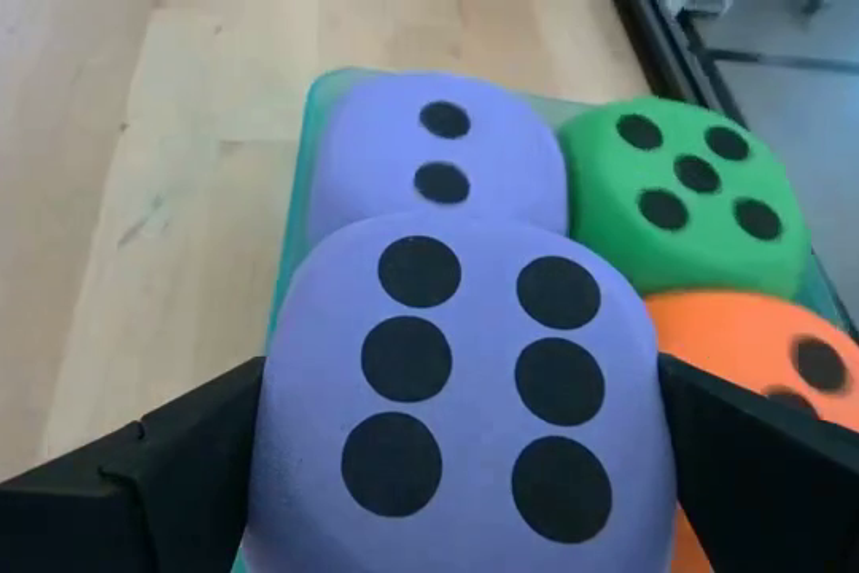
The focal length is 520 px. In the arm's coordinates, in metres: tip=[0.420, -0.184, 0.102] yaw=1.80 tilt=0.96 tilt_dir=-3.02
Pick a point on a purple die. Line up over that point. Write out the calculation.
Purple die: at (465, 452)
Going straight down, the gripper lands at: (457, 378)
Error right in the picture ~ -0.005 m
Error up in the picture ~ -0.021 m
Picture right, in the arm's axes = (cos(yaw), sin(yaw)) = (cos(1.80), sin(1.80)) = (-0.227, 0.974)
Picture up, in the arm's axes = (-sin(yaw), cos(yaw)) = (-0.974, -0.227)
Move = error right * picture right + error up * picture up = -0.005 * (-0.227, 0.974) + (-0.021) * (-0.974, -0.227) = (0.022, 0.000) m
New position = tip + move = (0.420, -0.184) + (0.022, 0.000) = (0.442, -0.184) m
Distance to move = sqrt(0.022**2 + 0.000**2) = 0.022 m
Already lined up (within 0.02 m)? 0.022 >= 0.02, so no
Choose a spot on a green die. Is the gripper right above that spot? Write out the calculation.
Green die: at (684, 209)
Going straight down, the gripper lands at: (457, 378)
Error right in the picture ~ 0.075 m
Error up in the picture ~ 0.064 m
Picture right, in the arm's axes = (cos(yaw), sin(yaw)) = (cos(1.80), sin(1.80)) = (-0.227, 0.974)
Picture up, in the arm's axes = (-sin(yaw), cos(yaw)) = (-0.974, -0.227)
Move = error right * picture right + error up * picture up = 0.075 * (-0.227, 0.974) + 0.064 * (-0.974, -0.227) = (-0.079, 0.059) m
New position = tip + move = (0.420, -0.184) + (-0.079, 0.059) = (0.341, -0.125) m
Distance to move = sqrt((-0.079)**2 + 0.059**2) = 0.099 m
Lined up (within 0.02 m)? 0.099 >= 0.02, so no
